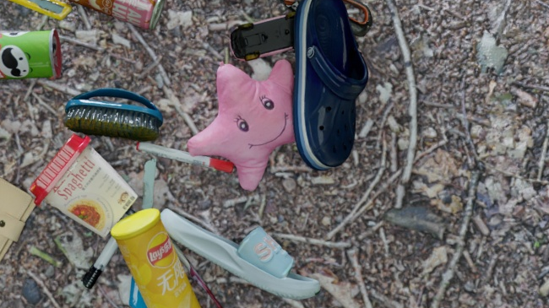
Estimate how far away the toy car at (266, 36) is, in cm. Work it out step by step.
Edge pixels: (230, 46), (293, 30)
True size across the line of sight: about 9.5 cm
Apparent size = sqrt((293 - 230)^2 + (46 - 30)^2) = 65 px
Focal length: about 780 px
Distance = focal length * true size / apparent size = 780 * 9.5 / 65 = 114.0 cm
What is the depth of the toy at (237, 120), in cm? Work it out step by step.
Edge pixels: (240, 68), (241, 187)
True size across the line of sight: about 16.8 cm
Apparent size = sqrt((241 - 240)^2 + (187 - 68)^2) = 119 px
Distance = focal length * true size / apparent size = 780 * 16.8 / 119 = 110.1 cm
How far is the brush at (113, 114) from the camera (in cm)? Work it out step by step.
Edge pixels: (65, 107), (162, 118)
True size across the line of sight: about 14.2 cm
Apparent size = sqrt((162 - 65)^2 + (118 - 107)^2) = 98 px
Distance = focal length * true size / apparent size = 780 * 14.2 / 98 = 113.0 cm
